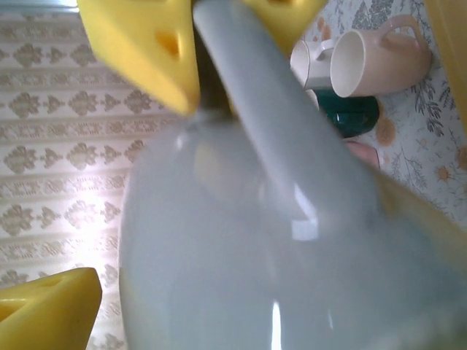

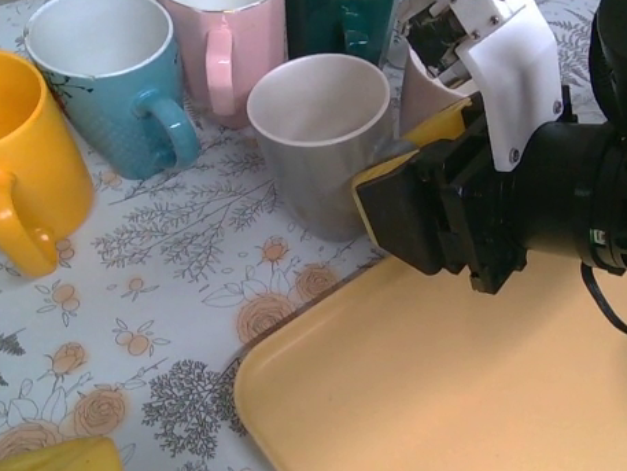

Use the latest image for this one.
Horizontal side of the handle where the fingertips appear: right
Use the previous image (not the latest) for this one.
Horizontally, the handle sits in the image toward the right.
